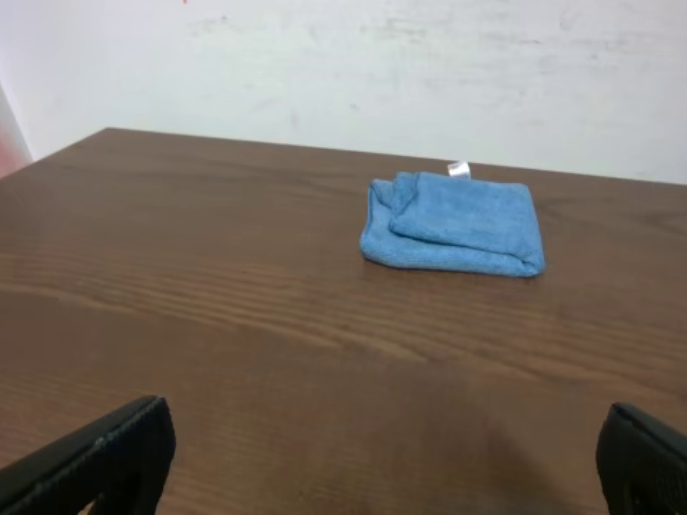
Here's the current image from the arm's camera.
**Question:** What side-to-side motion aligns the claw with the blue cloth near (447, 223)? Roughly is fine. Tell me briefly.
**Answer:** About 6 cm to the right.

**Question:** How far ahead of your fingertips is the blue cloth, counting only the way the gripper faces? Roughly is fine. Tell me briefly.
**Answer:** 32 cm or so.

